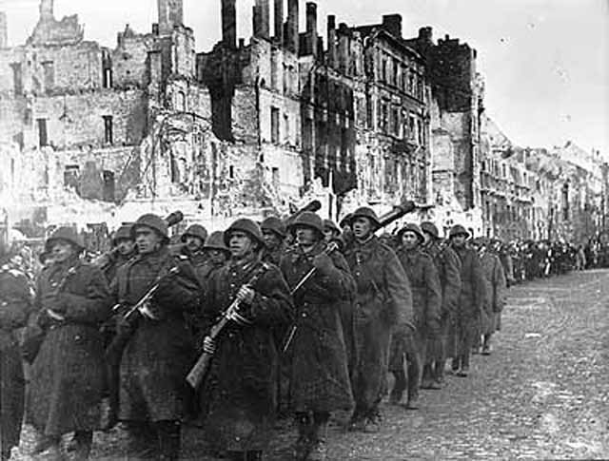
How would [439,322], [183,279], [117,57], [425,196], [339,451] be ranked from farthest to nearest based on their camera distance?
1. [117,57]
2. [425,196]
3. [439,322]
4. [339,451]
5. [183,279]

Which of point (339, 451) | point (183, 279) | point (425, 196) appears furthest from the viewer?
point (425, 196)

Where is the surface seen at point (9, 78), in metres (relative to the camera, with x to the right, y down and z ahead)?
(-5.41, -2.79, 15.70)

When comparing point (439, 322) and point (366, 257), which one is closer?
point (366, 257)

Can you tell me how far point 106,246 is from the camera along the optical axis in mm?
10688

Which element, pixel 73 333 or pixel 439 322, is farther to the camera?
pixel 439 322

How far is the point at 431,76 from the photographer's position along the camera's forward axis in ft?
63.9

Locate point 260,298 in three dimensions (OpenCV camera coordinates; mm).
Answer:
(-300, 465, 5816)

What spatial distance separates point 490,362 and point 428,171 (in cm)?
731

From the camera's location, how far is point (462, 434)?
24.9 feet

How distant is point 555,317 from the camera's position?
1816cm

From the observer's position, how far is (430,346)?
10062mm

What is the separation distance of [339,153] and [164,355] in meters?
16.6

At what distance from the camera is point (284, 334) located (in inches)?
264

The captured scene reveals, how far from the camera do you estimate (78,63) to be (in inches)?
838

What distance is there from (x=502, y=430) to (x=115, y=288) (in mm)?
3668

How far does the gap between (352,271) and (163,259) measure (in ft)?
6.87

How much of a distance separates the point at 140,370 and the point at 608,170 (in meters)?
7.34

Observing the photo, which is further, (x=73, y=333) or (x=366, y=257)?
(x=366, y=257)

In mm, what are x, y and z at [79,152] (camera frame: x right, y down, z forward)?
(-5375, -1864, 20484)

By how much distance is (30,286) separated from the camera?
21.9ft

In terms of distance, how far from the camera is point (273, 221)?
319 inches

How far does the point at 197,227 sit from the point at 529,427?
168 inches
